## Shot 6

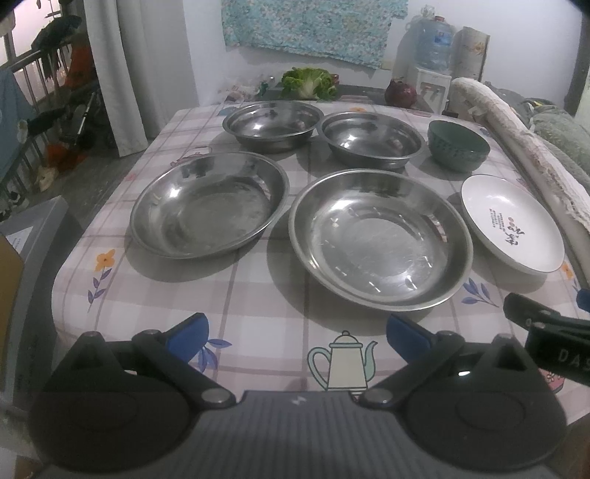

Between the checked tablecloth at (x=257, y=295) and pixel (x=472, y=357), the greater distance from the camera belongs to the checked tablecloth at (x=257, y=295).
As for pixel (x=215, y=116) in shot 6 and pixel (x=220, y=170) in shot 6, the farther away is pixel (x=215, y=116) in shot 6.
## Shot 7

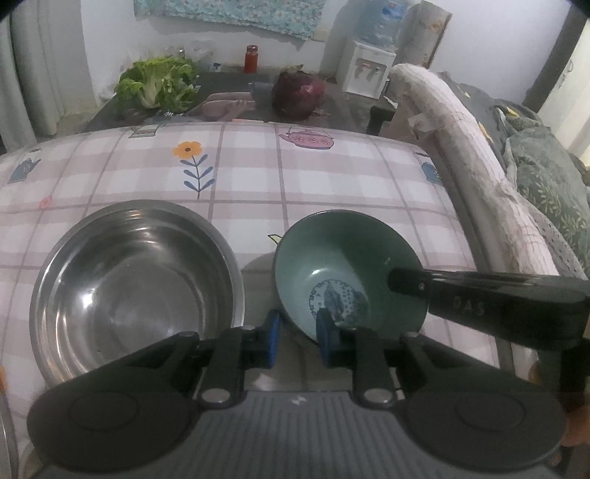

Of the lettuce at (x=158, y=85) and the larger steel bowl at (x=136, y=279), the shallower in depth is the larger steel bowl.
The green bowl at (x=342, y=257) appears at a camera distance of 0.209 m.
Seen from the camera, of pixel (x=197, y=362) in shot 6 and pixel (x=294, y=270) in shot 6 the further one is pixel (x=294, y=270) in shot 6.
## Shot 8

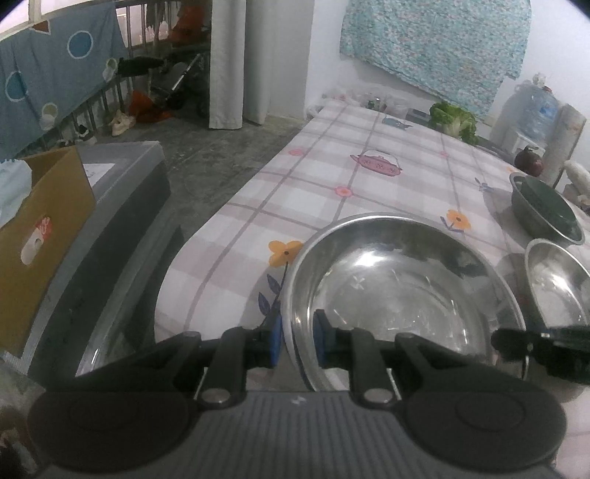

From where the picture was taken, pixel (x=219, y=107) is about 1.414 m away.
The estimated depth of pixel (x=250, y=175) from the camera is 1.190 m.
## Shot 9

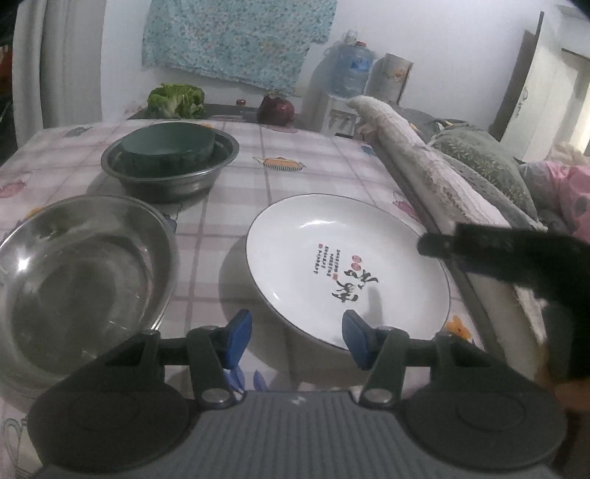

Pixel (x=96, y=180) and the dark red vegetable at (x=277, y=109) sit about 0.479 m from each other.
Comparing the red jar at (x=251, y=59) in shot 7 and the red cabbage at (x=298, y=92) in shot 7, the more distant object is the red jar.
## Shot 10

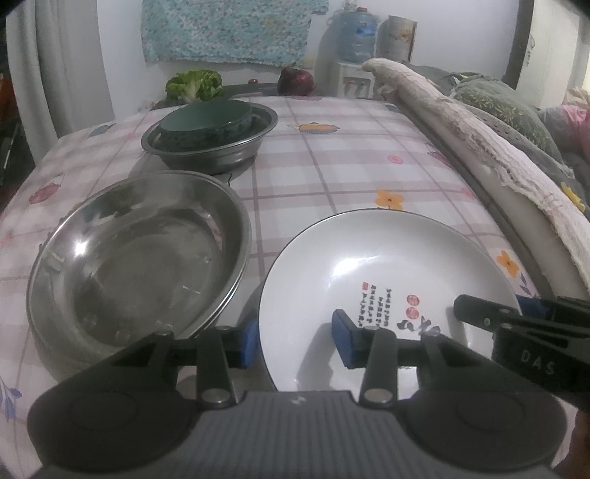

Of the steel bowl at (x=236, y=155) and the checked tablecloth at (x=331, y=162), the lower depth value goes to the steel bowl.
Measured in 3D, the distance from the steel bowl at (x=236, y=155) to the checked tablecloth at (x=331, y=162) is 0.118 m.
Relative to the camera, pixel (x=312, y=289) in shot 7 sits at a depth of 0.198 m.
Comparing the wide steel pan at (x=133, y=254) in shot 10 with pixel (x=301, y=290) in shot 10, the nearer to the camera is pixel (x=301, y=290) in shot 10.
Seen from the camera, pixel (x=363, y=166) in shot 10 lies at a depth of 0.322 m.
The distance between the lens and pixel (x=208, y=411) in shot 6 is 0.053 m.
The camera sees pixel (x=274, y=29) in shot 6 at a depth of 1.568 m.
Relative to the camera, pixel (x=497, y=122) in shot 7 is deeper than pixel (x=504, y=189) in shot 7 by 0.216 m.
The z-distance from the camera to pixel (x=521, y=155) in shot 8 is 0.575 m.
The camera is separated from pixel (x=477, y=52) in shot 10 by 1.502 m.
